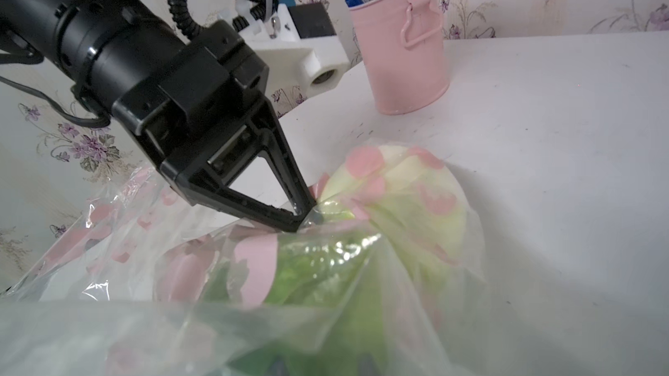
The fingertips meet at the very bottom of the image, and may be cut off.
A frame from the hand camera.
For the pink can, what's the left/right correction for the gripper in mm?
Right 77 mm.
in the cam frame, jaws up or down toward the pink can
Up.
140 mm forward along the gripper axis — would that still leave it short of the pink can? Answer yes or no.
Yes.
